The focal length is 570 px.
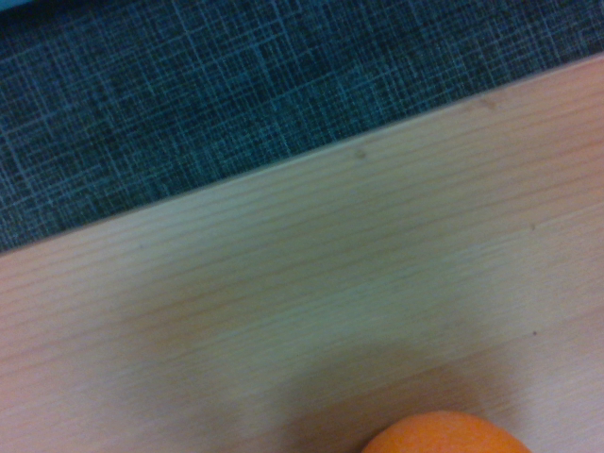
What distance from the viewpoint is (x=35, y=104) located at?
0.59 meters

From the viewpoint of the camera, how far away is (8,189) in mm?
597

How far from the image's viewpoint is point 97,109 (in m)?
0.60

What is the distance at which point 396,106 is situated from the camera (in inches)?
23.94

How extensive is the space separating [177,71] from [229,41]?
62mm

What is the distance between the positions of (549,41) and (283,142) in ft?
0.98

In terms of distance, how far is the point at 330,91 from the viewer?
24.03 inches

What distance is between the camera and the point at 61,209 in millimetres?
608

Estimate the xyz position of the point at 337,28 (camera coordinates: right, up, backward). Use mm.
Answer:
(36, 202, -604)

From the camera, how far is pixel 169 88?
0.60 m

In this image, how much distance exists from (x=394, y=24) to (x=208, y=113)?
0.707 feet

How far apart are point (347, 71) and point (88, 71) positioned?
0.27 metres

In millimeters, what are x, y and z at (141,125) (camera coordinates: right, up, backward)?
(-170, 99, -602)

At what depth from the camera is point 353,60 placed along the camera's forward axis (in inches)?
23.85

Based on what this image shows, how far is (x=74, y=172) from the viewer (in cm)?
60.3

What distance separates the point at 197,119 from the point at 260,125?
6.6 centimetres

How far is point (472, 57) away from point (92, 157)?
16.15 inches

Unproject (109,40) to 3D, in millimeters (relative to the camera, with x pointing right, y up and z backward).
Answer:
(-199, 185, -591)
